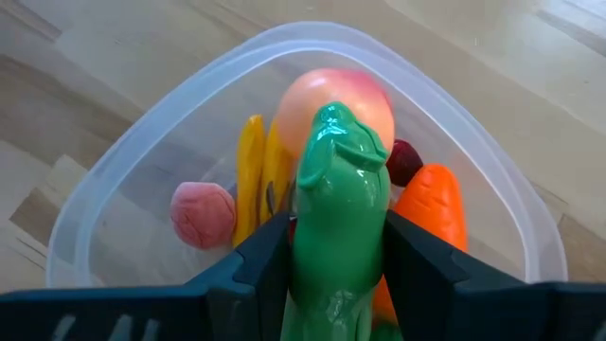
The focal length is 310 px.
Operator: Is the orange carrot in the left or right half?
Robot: right
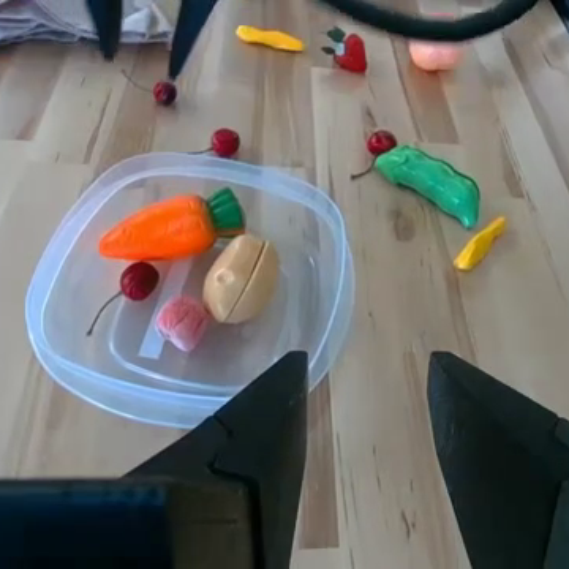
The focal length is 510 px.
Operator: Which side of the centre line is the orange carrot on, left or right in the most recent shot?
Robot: left
